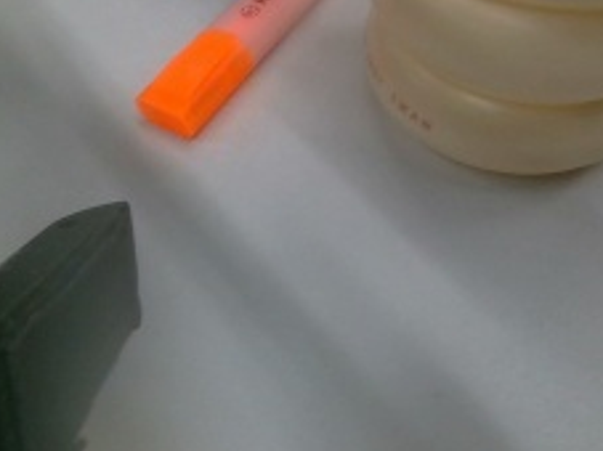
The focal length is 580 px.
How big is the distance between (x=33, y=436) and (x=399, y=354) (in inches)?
4.25

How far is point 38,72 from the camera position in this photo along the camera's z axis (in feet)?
0.750

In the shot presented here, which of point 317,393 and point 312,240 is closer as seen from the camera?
point 317,393

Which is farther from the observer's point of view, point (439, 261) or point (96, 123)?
point (96, 123)

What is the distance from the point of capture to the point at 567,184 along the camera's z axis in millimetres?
182

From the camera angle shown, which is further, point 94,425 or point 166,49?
point 166,49

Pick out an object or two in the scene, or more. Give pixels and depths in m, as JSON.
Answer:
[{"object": "cup", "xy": [556, 17], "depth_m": 0.131}]

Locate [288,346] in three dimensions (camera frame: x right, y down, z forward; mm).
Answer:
(-3, 33, 161)

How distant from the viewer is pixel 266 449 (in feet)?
0.481

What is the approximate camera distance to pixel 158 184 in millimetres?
194

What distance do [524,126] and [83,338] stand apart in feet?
0.430

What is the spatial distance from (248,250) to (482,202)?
2.95 inches

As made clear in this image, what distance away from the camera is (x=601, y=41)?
0.438 feet

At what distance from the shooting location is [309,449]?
0.478ft

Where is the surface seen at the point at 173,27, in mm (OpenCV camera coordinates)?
(-53, -82, 238)

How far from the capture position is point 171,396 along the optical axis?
15.6 cm

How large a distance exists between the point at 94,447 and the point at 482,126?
0.134 metres

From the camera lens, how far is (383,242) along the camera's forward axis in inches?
6.91
